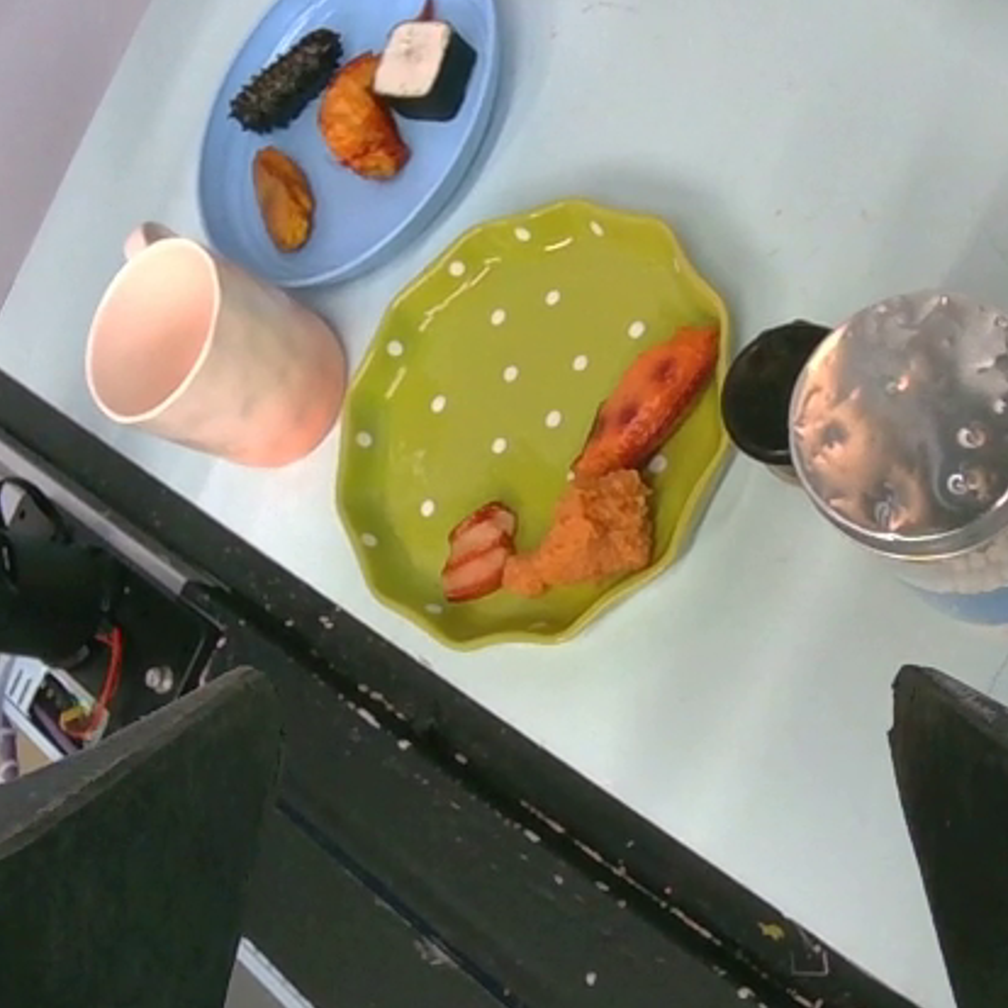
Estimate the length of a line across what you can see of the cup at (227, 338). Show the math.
Physical size: about 8.0 cm
Edge pixels: (180, 441), (255, 280)
Size in pixels = sqrt((255 - 180)^2 + (441 - 280)^2) = 178 px
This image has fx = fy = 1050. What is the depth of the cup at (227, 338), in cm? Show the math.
Depth = focal length * physical size / size in pixels = 1050 * 8.0 / 178 = 47.2 cm
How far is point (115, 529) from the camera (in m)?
0.587
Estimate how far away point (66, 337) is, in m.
0.662
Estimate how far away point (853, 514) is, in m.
0.227
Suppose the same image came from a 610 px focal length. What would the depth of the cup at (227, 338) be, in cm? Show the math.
Depth = focal length * physical size / size in pixels = 610 * 8.0 / 178 = 27.4 cm
